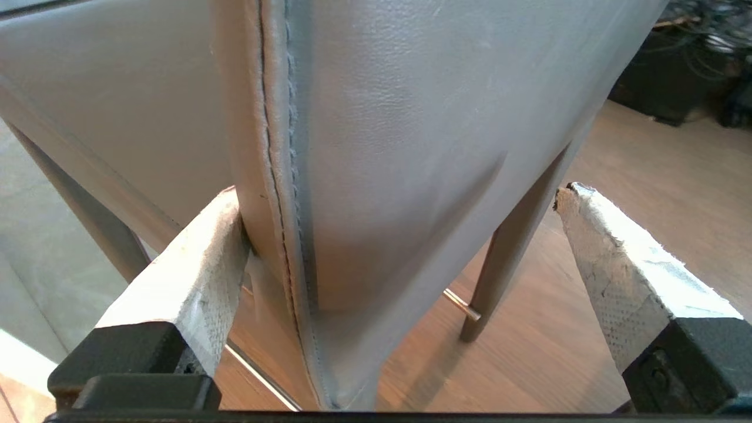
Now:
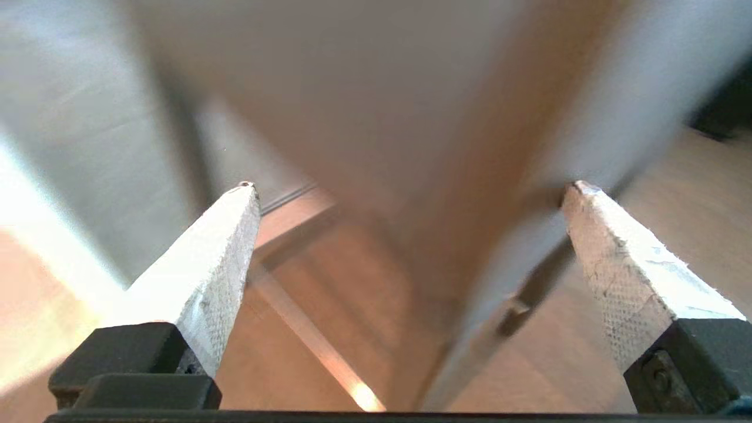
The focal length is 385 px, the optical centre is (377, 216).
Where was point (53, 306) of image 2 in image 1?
out of view
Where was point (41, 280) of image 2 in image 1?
out of view
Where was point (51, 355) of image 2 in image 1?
out of view
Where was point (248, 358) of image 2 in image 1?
out of view
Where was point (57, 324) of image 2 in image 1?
out of view
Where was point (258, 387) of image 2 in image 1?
out of view
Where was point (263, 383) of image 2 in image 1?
out of view
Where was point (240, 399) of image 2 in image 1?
out of view
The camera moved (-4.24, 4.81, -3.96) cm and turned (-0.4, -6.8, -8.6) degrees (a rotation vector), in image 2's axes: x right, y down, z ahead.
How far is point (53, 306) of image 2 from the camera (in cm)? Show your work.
In image 1: out of view, so can't triangulate
Depth ≈ 69.3 cm
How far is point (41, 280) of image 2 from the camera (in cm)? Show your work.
In image 1: out of view, so can't triangulate
Depth ≈ 72.4 cm
